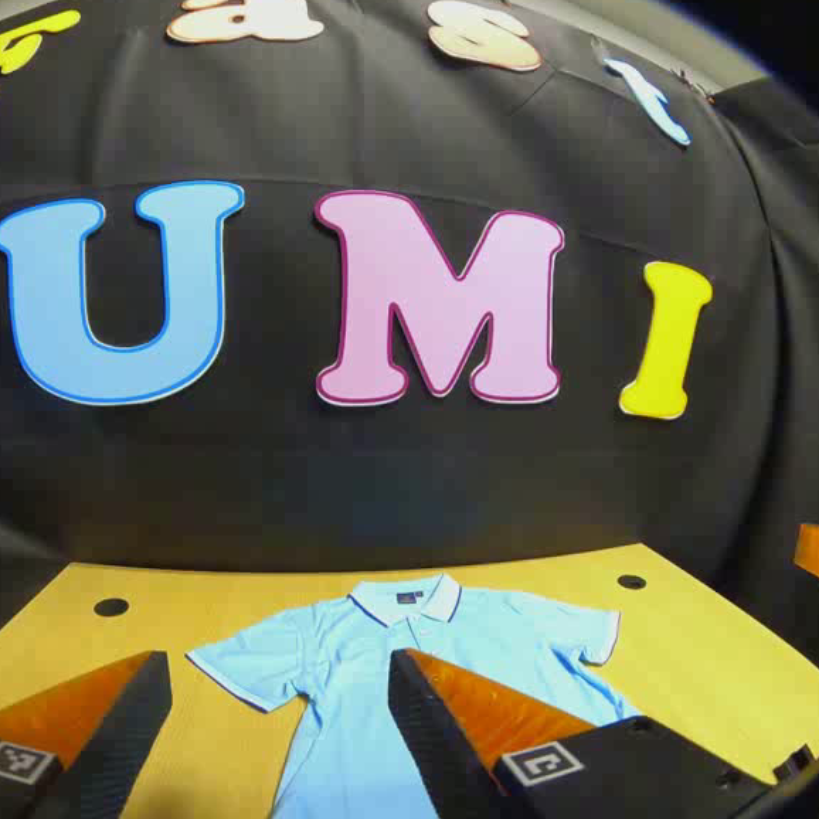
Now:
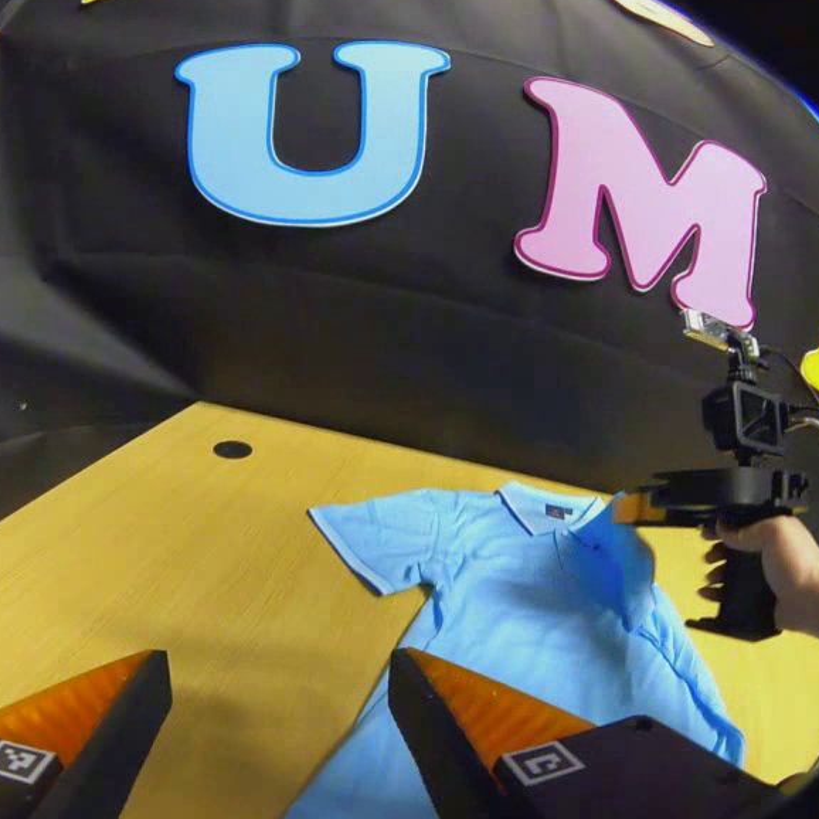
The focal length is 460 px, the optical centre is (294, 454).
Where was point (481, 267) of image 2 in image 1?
[289, 410]
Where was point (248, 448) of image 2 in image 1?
[124, 604]
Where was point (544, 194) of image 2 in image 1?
[338, 328]
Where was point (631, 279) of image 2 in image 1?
[429, 388]
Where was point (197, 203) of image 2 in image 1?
[30, 386]
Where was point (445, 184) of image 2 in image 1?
[248, 335]
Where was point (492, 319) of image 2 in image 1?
[306, 455]
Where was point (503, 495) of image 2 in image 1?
[355, 597]
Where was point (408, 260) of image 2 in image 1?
[222, 417]
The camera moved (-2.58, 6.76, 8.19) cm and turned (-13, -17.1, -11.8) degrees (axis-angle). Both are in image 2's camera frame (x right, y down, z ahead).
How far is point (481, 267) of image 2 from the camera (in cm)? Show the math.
In image 1: (289, 410)
Lens distortion: too large to triangulate
Estimated depth ≈ 44.2 cm
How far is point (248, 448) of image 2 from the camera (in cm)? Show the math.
In image 1: (124, 604)
Lens distortion: too large to triangulate
Estimated depth ≈ 60.9 cm
